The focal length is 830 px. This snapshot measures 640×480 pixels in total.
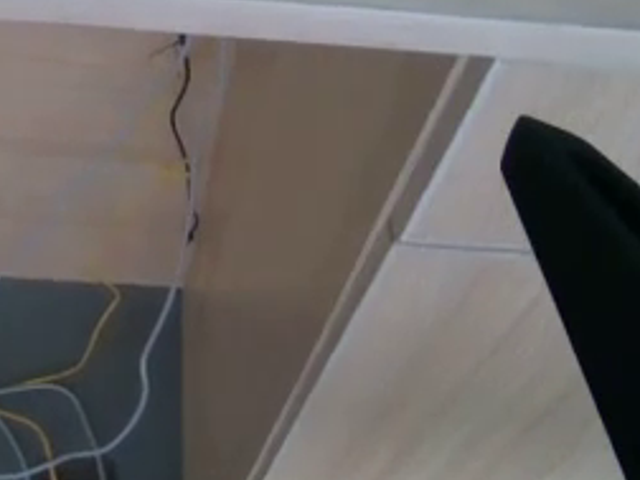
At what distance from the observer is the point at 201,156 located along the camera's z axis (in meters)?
1.027

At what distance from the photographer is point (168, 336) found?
1.205m

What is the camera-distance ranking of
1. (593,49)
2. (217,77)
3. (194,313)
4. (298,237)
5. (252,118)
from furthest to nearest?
(194,313) → (217,77) → (252,118) → (298,237) → (593,49)

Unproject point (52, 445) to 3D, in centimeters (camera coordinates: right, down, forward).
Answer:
(-35.9, 28.1, 110.7)

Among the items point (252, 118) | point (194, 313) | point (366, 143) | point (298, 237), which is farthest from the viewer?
point (194, 313)

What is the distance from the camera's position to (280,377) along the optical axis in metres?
0.659

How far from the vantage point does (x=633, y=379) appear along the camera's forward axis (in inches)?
4.42

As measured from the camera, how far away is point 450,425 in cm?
65.5

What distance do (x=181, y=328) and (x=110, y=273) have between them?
131 mm

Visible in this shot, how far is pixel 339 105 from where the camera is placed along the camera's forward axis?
0.545m

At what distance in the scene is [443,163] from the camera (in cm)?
41.2

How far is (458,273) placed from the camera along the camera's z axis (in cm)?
48.7

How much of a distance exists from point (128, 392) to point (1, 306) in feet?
0.736

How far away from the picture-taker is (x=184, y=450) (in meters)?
1.133

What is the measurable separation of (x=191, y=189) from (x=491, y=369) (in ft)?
1.860

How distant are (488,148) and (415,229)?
64 mm

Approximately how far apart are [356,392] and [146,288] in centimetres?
69.0

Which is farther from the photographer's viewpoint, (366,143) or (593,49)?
(366,143)

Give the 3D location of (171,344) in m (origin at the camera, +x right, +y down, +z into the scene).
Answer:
(-0.213, 0.151, 1.203)

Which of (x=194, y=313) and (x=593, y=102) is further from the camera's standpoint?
(x=194, y=313)

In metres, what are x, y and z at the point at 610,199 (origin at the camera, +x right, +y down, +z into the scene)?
(0.038, -0.006, 0.123)

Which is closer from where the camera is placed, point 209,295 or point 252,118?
point 252,118

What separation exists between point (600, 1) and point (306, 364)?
314 millimetres
